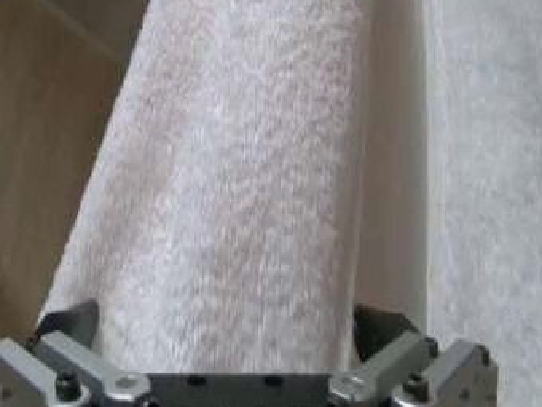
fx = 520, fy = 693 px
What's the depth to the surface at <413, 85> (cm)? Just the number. 28.1
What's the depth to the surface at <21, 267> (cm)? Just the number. 87.0
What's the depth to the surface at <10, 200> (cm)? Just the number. 88.0
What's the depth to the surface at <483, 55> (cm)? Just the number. 27.6
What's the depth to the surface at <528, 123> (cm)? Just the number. 25.6
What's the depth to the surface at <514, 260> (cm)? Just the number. 22.9
